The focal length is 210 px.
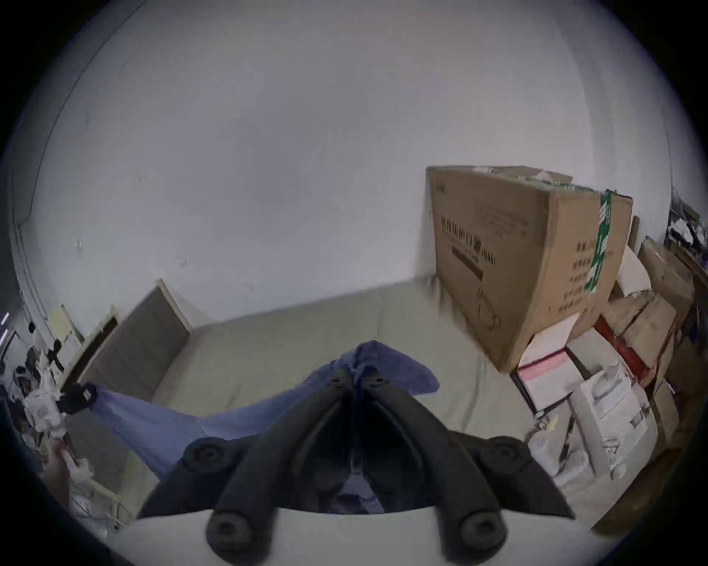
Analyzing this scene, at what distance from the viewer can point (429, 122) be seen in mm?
636

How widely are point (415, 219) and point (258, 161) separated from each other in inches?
27.47

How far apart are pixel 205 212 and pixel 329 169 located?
0.590 metres

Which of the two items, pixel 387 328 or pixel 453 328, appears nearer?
pixel 453 328

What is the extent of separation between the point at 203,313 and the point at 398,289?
1.111 m

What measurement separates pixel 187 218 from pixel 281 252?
51.3cm

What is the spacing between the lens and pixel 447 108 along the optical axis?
1.956ft

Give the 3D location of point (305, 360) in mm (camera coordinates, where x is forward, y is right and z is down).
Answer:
(701, -174, 275)

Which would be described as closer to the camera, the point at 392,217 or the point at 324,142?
the point at 324,142

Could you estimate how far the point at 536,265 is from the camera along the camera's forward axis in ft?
1.006

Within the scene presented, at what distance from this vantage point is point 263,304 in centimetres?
102.3

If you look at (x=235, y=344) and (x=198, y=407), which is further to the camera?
(x=235, y=344)

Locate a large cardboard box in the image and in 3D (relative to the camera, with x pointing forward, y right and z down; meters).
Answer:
(529, 260), at (0.324, 0.355, -0.046)

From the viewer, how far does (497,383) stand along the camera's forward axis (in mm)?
453

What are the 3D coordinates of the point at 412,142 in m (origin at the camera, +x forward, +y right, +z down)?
(0.683, 0.230, -0.556)

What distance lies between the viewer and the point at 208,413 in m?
0.539

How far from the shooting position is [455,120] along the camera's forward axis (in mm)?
622

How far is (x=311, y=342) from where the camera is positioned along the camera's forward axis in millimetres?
778
